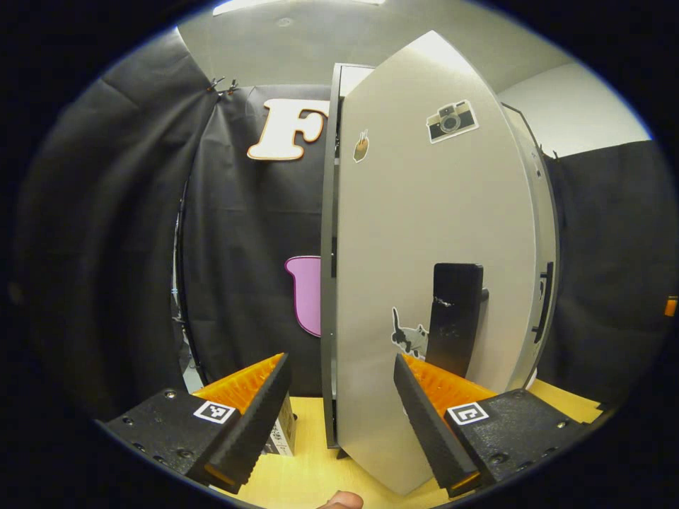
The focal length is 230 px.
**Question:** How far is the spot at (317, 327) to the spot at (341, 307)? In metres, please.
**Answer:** 0.390 metres

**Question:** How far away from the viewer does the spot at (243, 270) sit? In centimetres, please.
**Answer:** 61.2 centimetres

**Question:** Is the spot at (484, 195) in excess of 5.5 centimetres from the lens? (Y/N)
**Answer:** Y

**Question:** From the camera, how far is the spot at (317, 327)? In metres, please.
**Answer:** 0.640 metres

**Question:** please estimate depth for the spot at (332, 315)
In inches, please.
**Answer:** 12.0 inches

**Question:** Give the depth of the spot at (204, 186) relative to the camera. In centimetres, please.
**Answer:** 56.9 centimetres

